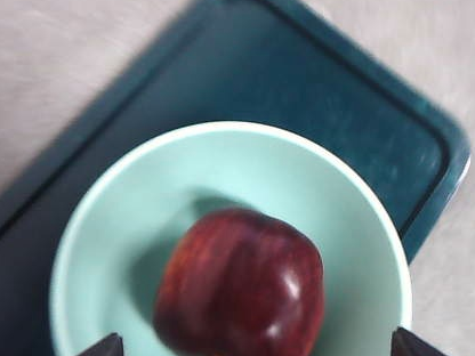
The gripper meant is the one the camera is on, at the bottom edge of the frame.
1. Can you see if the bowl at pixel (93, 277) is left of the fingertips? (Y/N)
Y
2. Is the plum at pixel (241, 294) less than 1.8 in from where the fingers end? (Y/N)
N
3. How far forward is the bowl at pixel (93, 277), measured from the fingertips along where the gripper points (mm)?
Approximately 68 mm.
